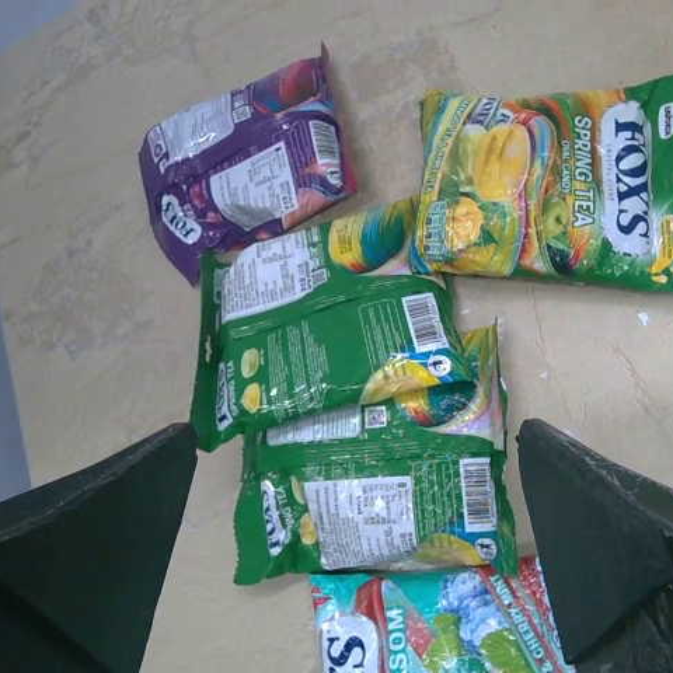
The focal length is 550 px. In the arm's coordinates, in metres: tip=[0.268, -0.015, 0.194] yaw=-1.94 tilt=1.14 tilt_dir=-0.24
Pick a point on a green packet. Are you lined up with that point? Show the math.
Green packet: pixel (389, 484)
Spot straight below the gripper: (439, 467)
Offset right in the picture ≈ -0.027 m
Offset up in the picture ≈ -0.008 m
Picture right, in the arm's axes = (cos(yaw), sin(yaw)) = (cos(-1.94), sin(-1.94)) = (-0.361, -0.933)
Picture up, in the arm's axes = (-sin(yaw), cos(yaw)) = (0.933, -0.361)
Move = offset right · picture right + offset up · picture up = -0.027 · (-0.361, -0.933) + (-0.008) · (0.933, -0.361) = (0.002, 0.028) m
Target = tip + move = (0.268, -0.015) + (0.002, 0.028) = (0.270, 0.013) m
Length of the move = √(0.002² + 0.028²) = 0.028 m
Lined up (within 0.02 m)? 0.028 ≥ 0.02, so no
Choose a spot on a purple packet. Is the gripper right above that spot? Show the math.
Purple packet: pixel (248, 161)
Spot straight below the gripper: (439, 467)
Offset right in the picture ≈ -0.122 m
Offset up in the picture ≈ 0.202 m
Picture right, in the arm's axes = (cos(yaw), sin(yaw)) = (cos(-1.94), sin(-1.94)) = (-0.361, -0.933)
Picture up, in the arm's axes = (-sin(yaw), cos(yaw)) = (0.933, -0.361)
Move = offset right · picture right + offset up · picture up = -0.122 · (-0.361, -0.933) + 0.202 · (0.933, -0.361) = (0.233, 0.041) m
Target = tip + move = (0.268, -0.015) + (0.233, 0.041) = (0.501, 0.026) m
Length of the move = √(0.233² + 0.041²) = 0.237 m
Lined up (within 0.02 m)? 0.237 ≥ 0.02, so no
